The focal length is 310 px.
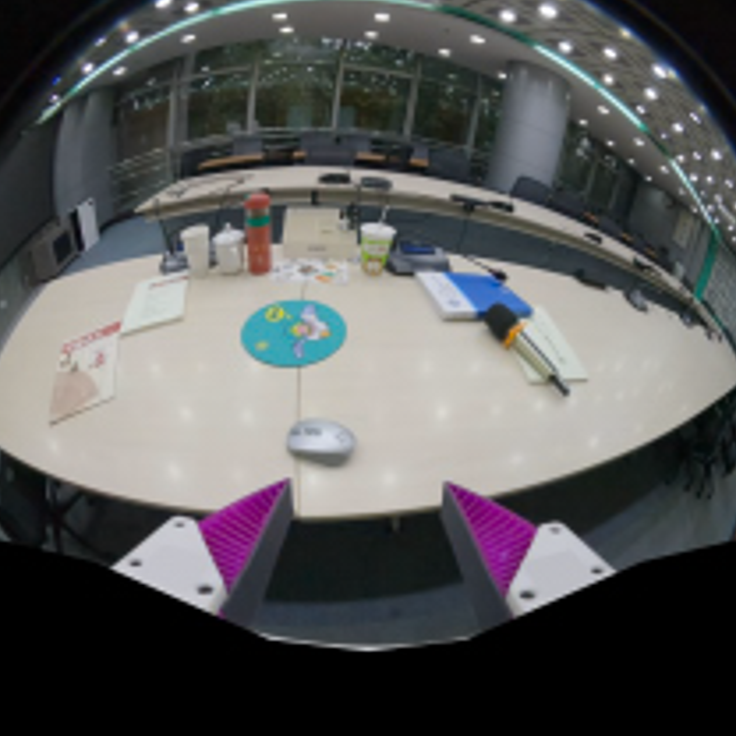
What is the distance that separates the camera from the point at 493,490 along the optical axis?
0.422 m

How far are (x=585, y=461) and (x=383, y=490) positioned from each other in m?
0.402

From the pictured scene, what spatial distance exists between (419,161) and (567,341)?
3.606 meters

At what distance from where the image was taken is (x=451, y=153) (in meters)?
2.787

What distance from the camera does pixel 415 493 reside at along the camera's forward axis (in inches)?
16.18

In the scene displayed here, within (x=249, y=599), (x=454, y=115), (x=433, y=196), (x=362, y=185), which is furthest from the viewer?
(x=454, y=115)

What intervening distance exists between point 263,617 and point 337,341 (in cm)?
98.9

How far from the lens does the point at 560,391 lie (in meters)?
0.569

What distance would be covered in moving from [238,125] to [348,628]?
5.779m

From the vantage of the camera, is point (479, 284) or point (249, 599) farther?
point (479, 284)

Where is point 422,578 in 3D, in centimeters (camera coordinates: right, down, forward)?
(20.5, 78.5, 94.5)

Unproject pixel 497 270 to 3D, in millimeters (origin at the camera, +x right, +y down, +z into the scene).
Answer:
(396, -299, 860)

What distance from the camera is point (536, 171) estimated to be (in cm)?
305.5

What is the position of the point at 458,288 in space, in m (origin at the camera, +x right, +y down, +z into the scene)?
(0.245, -0.217, 0.798)

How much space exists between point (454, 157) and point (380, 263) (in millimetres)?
3043

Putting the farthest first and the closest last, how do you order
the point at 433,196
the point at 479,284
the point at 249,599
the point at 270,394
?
the point at 433,196
the point at 479,284
the point at 270,394
the point at 249,599

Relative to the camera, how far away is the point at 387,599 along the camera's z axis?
0.874 metres

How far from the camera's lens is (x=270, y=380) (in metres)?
0.530

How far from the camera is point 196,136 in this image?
3275mm

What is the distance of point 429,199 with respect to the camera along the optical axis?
1751 mm

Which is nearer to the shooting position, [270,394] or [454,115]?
[270,394]

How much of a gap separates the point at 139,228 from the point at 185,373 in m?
4.212

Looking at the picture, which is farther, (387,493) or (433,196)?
(433,196)
